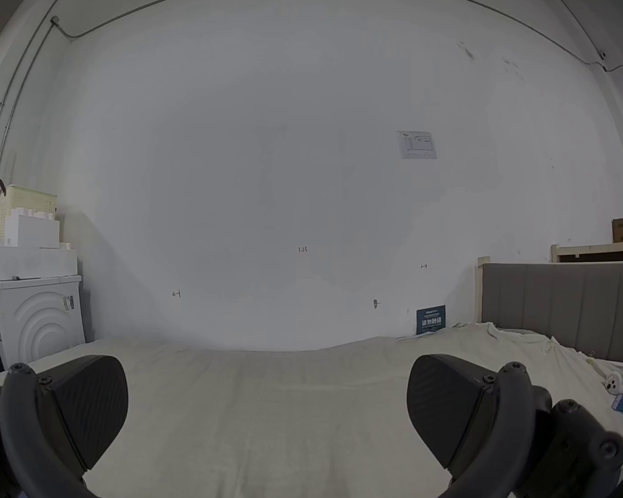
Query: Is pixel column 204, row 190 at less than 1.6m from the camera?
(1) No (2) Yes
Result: 2
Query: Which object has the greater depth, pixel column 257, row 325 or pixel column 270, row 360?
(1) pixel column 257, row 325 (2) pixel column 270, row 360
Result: 1
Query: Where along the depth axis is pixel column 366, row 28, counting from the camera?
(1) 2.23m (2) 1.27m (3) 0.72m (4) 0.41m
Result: 2
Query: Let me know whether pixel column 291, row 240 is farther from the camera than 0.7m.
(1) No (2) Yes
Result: 2
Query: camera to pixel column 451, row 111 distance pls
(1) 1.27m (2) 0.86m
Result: 1
